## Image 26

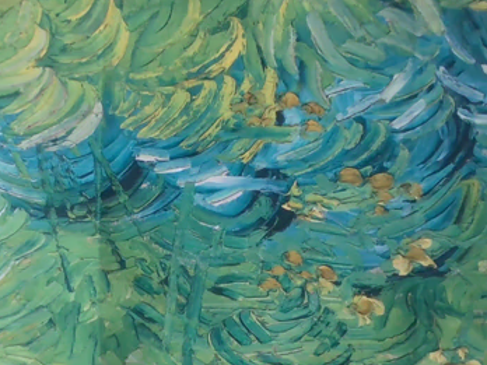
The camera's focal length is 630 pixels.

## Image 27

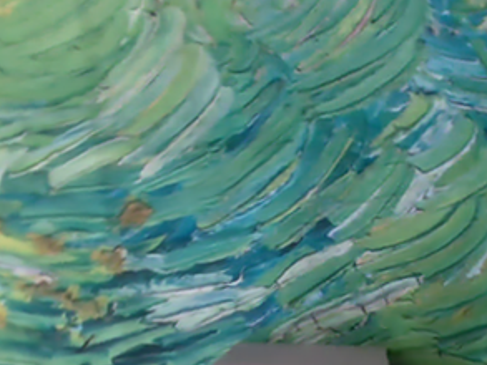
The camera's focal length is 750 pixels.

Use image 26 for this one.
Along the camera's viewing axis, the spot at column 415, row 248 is 427 mm out.
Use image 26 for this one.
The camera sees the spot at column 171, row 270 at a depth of 414 mm.
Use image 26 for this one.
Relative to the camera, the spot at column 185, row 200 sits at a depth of 417 mm.
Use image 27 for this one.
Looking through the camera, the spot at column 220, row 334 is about 292 mm away.
